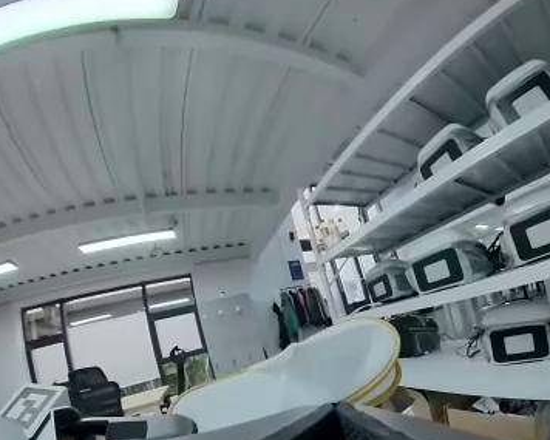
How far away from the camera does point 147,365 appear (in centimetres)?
357.9

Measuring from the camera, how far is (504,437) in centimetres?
32.6

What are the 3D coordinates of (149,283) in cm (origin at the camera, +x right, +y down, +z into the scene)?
(-238.7, 104.1, 424.3)

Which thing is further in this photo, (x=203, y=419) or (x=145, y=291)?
(x=145, y=291)

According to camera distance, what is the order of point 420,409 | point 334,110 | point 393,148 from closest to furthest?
point 420,409 → point 393,148 → point 334,110

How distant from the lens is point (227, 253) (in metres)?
4.733

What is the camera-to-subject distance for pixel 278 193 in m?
3.398

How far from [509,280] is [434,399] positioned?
735mm

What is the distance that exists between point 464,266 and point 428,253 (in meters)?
0.168

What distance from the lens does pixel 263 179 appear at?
3105 mm

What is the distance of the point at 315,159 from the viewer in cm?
261.4

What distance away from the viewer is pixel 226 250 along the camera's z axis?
15.570ft

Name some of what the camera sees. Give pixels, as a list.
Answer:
- slippers [295,368]

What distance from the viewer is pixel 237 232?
4325 mm

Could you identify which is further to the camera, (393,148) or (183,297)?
(183,297)

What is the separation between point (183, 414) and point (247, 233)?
432.7 cm

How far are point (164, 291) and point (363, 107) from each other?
4.319m

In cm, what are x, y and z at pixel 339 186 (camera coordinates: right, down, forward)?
(41.3, -23.7, 156.0)
